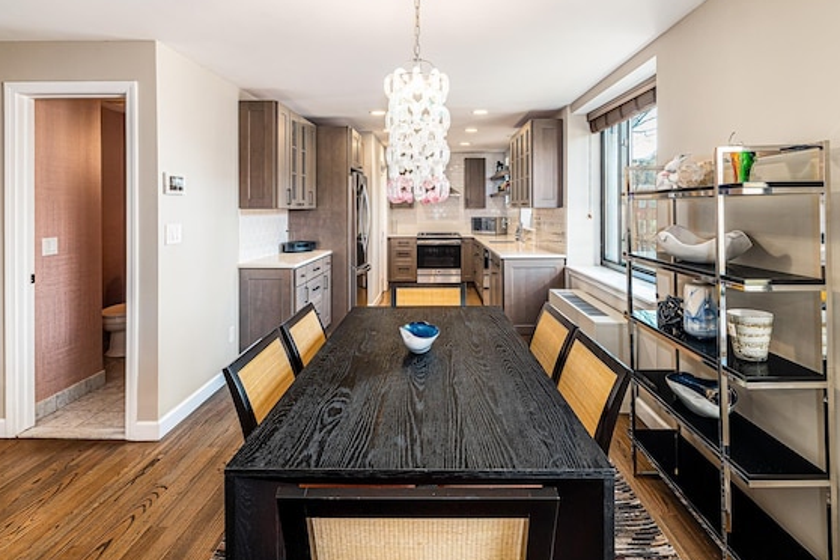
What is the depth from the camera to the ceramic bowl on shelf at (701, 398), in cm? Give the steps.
Opposite edges: (665, 381), (737, 401)
True size parallel to the image plane ~ 30.3 cm
Apparent size = sqrt((737 - 665)**2 + (401 - 381)**2) = 75 px
Focal length ~ 540 px
Distance from the camera = focal length * true size / apparent size = 540 * 30.3 / 75 = 218.2 cm
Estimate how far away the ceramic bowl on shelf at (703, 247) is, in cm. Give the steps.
Opposite edges: (657, 239), (752, 247)
True size parallel to the image plane ~ 39.1 cm
Apparent size = sqrt((752 - 657)**2 + (247 - 239)**2) = 95 px
Distance from the camera = focal length * true size / apparent size = 540 * 39.1 / 95 = 222.3 cm
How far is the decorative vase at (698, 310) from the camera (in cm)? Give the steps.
Opposite edges: (700, 281), (700, 339)
True size parallel to the image plane ~ 23.7 cm
Apparent size = 339 - 281 = 58 px
Distance from the camera = focal length * true size / apparent size = 540 * 23.7 / 58 = 220.7 cm
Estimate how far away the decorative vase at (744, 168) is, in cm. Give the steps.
Opposite edges: (742, 150), (742, 183)
True size parallel to the image plane ~ 11.8 cm
Apparent size = 183 - 150 = 33 px
Distance from the camera = focal length * true size / apparent size = 540 * 11.8 / 33 = 193.1 cm
